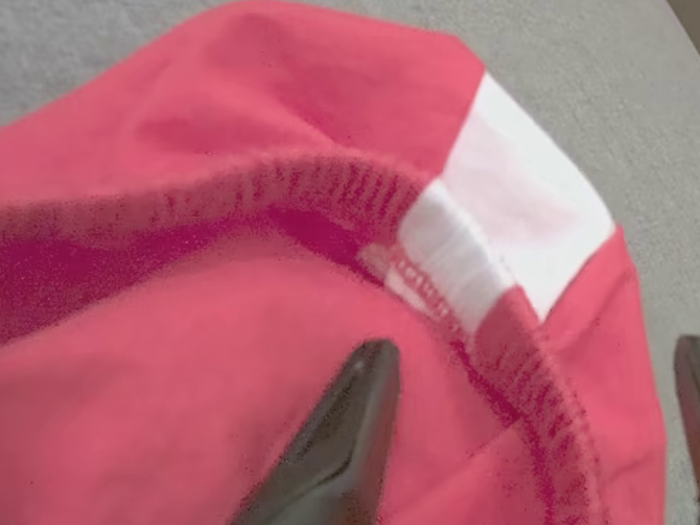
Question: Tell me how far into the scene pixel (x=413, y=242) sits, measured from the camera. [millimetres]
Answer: about 145 millimetres

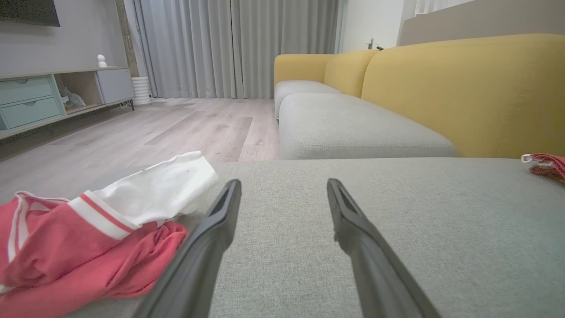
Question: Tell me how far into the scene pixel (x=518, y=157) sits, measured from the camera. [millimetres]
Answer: about 610 millimetres

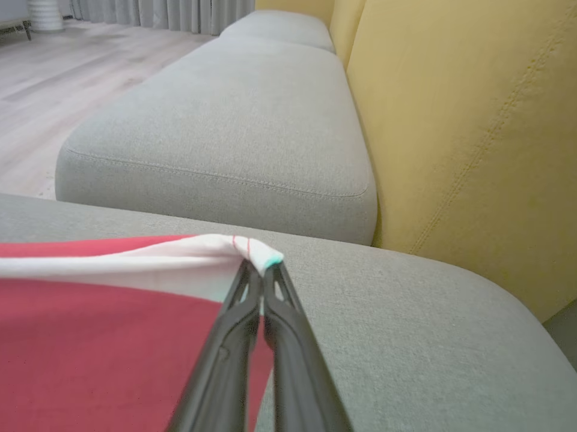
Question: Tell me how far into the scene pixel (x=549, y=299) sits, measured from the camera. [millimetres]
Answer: about 470 millimetres

